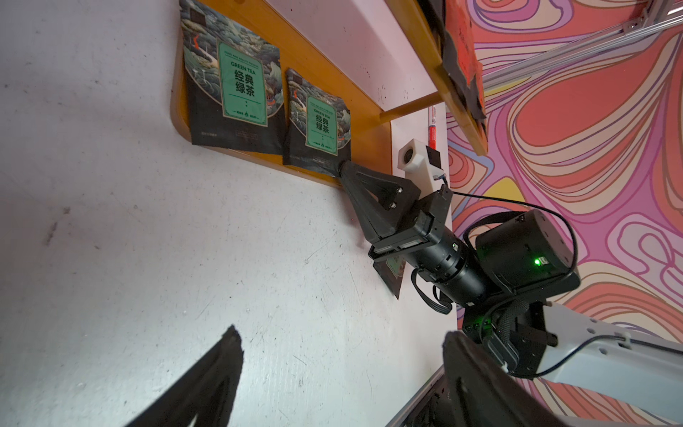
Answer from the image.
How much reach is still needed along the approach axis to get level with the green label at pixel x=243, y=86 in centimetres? approx. 13.7 centimeters
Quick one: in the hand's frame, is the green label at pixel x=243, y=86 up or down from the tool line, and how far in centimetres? 8.5 centimeters up
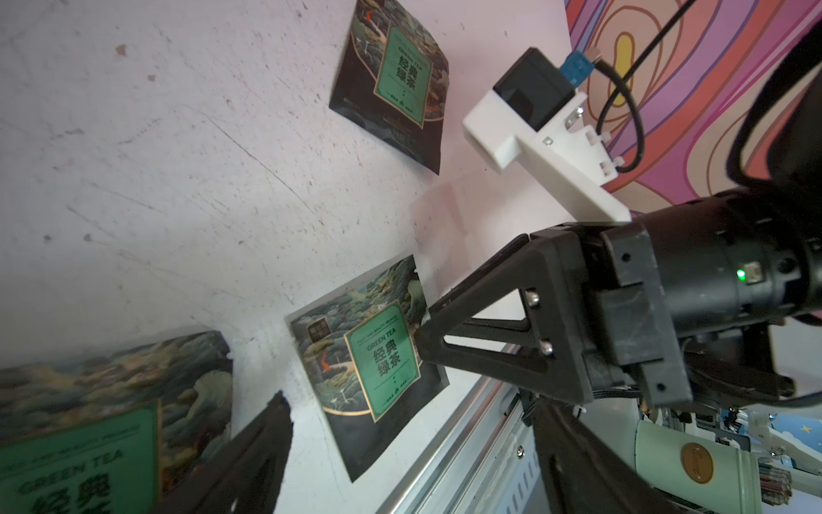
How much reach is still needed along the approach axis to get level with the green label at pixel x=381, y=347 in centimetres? approx. 5.7 centimeters
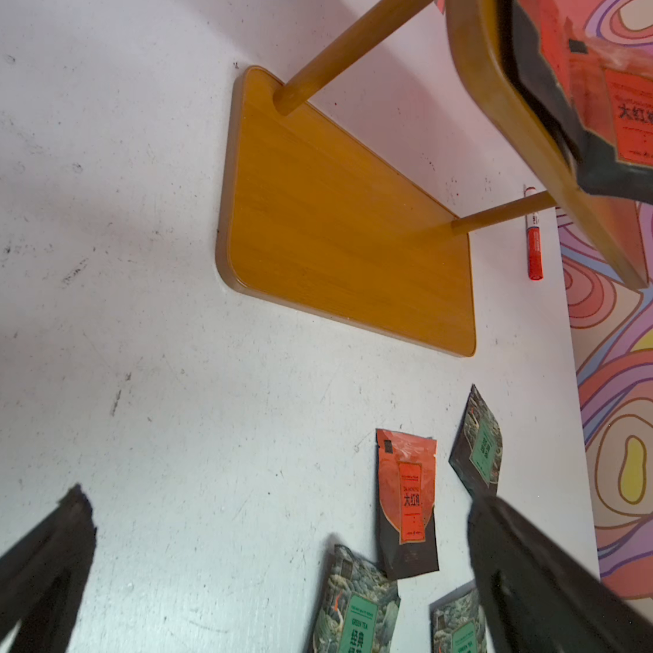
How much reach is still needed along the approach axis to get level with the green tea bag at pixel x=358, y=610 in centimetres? approx. 6.5 centimeters
